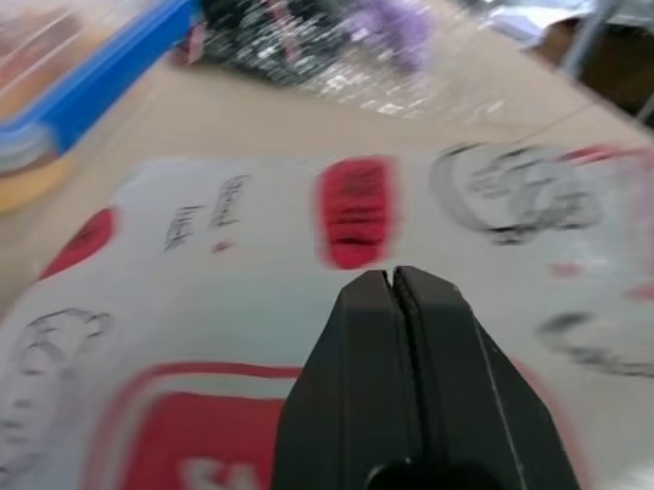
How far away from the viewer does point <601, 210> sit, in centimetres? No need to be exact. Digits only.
14
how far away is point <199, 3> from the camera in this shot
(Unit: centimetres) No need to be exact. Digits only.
36
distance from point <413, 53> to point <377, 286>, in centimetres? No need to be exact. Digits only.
40
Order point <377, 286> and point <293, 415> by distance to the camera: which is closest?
point <293, 415>
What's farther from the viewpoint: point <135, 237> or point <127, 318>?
point <135, 237>
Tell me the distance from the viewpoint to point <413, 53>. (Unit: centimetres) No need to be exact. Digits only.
45
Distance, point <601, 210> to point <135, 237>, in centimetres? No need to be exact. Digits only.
12
